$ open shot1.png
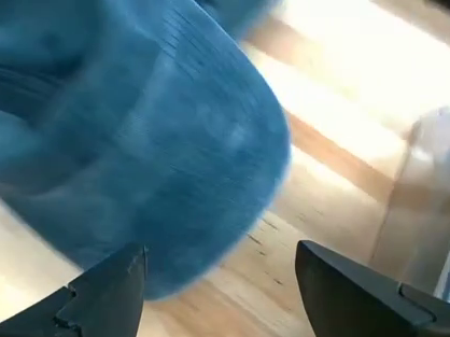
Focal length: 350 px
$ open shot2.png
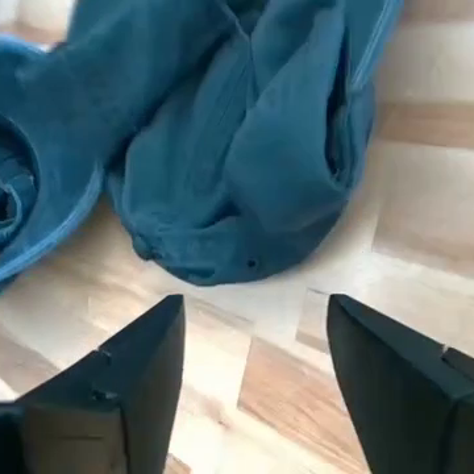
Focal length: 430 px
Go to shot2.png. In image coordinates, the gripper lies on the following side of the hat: right.
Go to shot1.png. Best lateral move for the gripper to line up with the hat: left.
